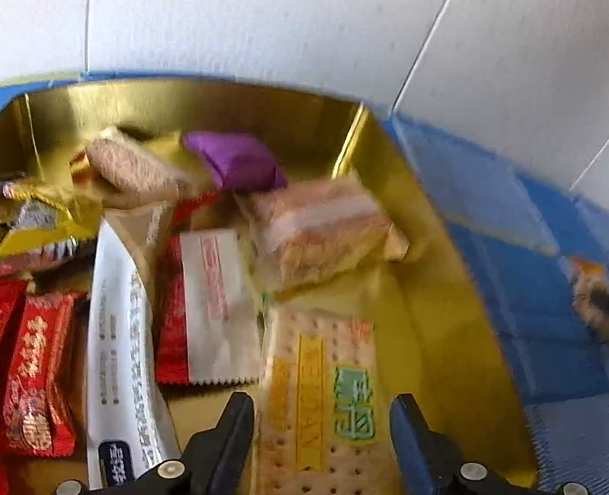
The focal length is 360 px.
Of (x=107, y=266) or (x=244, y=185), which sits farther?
(x=244, y=185)

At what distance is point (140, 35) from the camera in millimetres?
365

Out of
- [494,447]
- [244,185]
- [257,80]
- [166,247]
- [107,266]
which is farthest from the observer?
[257,80]

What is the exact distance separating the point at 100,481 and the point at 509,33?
0.603 m

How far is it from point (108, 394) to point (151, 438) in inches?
1.11

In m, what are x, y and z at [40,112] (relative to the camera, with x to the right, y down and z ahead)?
(-0.228, -0.129, 0.234)

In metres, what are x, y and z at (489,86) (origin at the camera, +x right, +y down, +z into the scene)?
(0.264, -0.248, 0.440)

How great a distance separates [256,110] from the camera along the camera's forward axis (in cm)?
29.8

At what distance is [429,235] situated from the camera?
0.207 m

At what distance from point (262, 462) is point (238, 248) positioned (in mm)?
126

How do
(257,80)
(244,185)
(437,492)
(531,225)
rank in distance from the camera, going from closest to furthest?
1. (437,492)
2. (244,185)
3. (531,225)
4. (257,80)

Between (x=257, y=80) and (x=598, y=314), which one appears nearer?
(x=598, y=314)

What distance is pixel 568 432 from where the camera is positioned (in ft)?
0.551

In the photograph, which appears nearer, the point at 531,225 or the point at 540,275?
the point at 540,275

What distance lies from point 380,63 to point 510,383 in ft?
1.393

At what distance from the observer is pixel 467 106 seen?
18.37 inches

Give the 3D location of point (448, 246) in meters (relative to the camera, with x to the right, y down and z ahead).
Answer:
(0.080, -0.002, 0.190)

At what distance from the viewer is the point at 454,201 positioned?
31.9 cm

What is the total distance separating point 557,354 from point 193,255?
0.270 m

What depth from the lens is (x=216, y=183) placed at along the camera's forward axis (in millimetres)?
230

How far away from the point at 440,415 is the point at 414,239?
0.109 metres

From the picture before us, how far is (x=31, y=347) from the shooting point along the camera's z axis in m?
0.126

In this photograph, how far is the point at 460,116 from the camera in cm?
48.1
